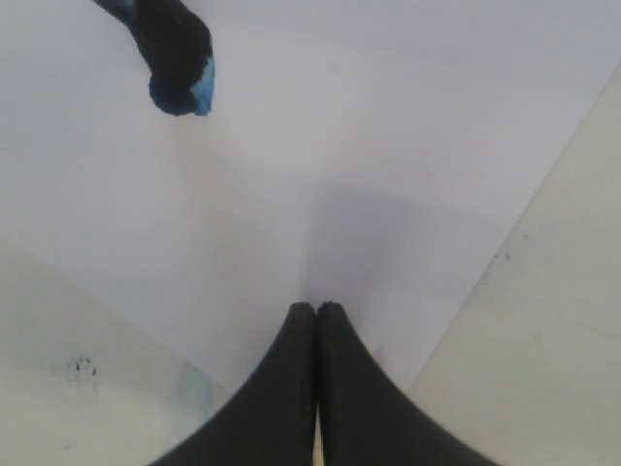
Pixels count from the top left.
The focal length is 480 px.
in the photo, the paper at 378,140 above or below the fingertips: above
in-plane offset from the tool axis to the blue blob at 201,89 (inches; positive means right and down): (-1, -2)
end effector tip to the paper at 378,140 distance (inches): 2
